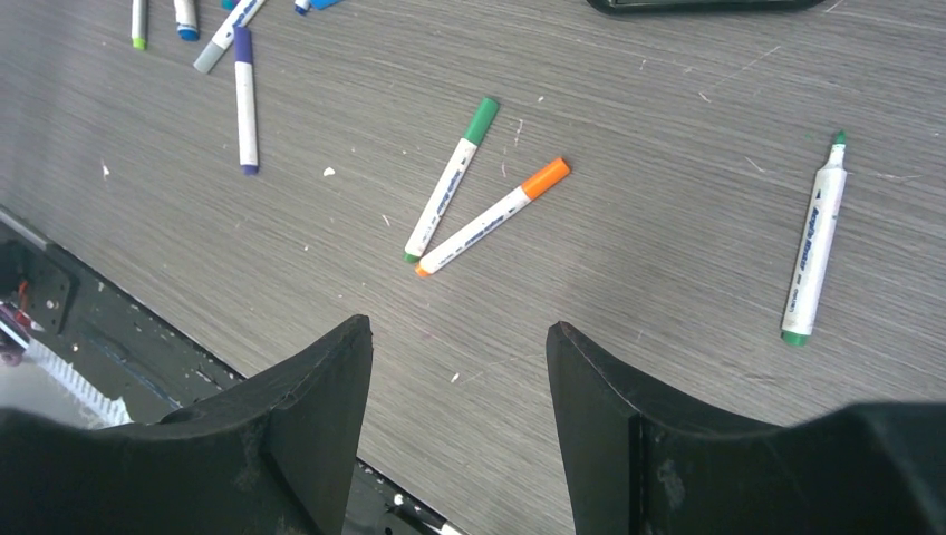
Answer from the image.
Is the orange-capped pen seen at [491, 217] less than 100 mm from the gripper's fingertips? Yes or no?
no
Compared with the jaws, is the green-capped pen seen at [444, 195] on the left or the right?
left
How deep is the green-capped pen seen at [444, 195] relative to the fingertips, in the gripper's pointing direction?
17.0 cm
